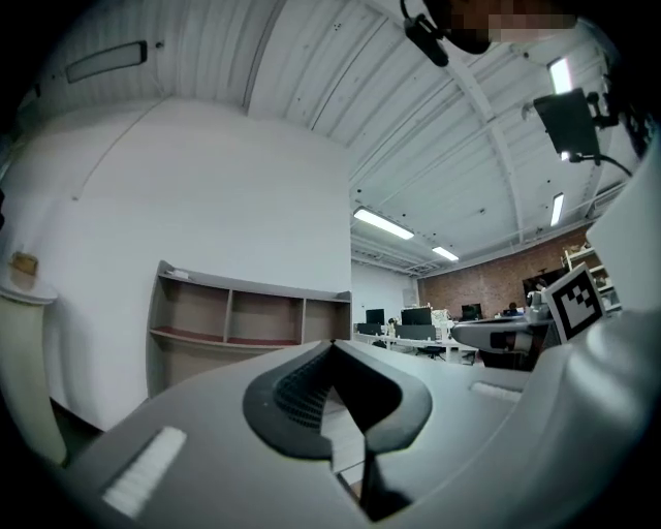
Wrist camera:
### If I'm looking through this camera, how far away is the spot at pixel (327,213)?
roughly 3.4 ft

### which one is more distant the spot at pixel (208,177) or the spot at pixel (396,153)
the spot at pixel (396,153)

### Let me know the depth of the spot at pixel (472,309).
roughly 10.4 ft

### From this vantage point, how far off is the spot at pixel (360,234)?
roughly 10.7 ft

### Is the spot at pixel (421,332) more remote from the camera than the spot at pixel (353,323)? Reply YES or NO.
NO

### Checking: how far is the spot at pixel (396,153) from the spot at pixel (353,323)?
roughly 12.2 ft

